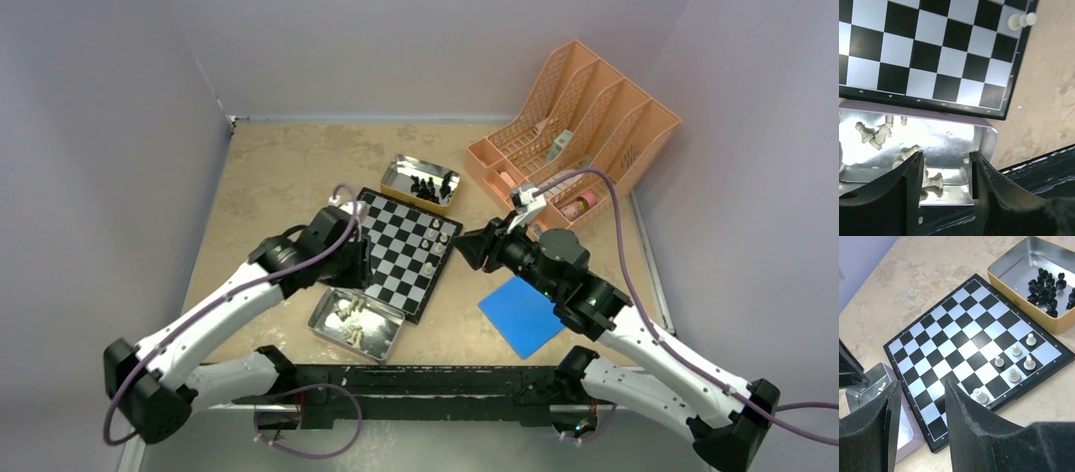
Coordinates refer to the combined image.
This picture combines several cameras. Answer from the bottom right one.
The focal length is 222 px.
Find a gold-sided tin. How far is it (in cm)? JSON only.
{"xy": [1061, 320], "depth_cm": 34.6}
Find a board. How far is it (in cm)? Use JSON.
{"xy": [949, 332], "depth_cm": 46.9}
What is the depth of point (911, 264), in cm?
66.6
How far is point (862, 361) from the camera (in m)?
0.58
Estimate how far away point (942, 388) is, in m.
0.42
